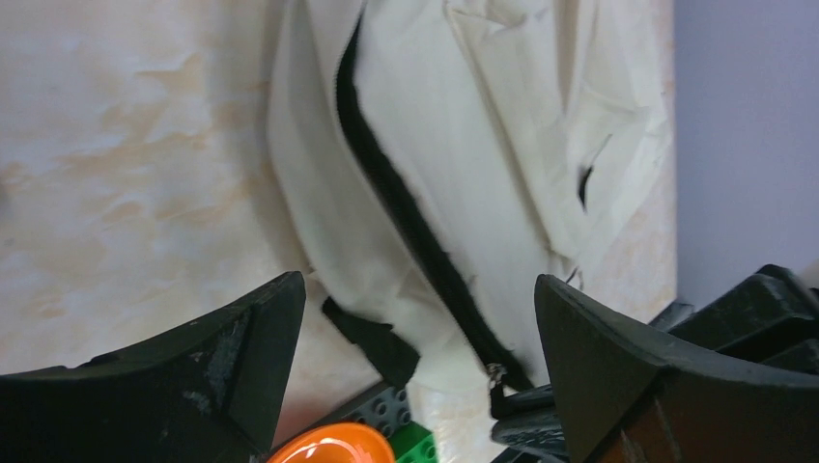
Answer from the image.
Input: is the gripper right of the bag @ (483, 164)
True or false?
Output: false
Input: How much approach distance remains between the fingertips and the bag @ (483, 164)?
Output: 16.4 centimeters
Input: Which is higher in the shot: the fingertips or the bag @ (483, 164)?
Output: the bag @ (483, 164)
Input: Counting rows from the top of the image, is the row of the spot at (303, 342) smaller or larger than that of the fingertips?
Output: larger
